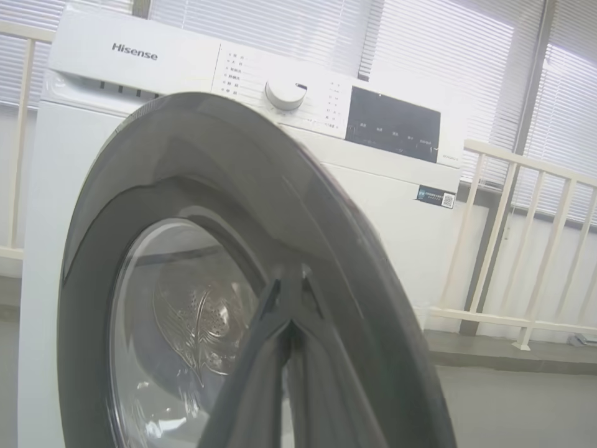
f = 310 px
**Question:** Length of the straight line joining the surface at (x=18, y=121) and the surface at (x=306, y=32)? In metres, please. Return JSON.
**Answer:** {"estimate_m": 1.104}

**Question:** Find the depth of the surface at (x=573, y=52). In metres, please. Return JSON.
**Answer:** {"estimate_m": 1.350}

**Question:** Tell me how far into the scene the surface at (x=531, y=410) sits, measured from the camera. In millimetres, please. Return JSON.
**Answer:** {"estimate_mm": 1084}

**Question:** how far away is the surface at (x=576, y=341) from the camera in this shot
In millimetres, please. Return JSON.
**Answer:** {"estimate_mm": 1498}

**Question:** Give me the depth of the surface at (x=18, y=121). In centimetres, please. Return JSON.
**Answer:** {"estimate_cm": 102.3}

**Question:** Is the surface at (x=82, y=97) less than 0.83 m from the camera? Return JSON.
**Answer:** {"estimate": true}

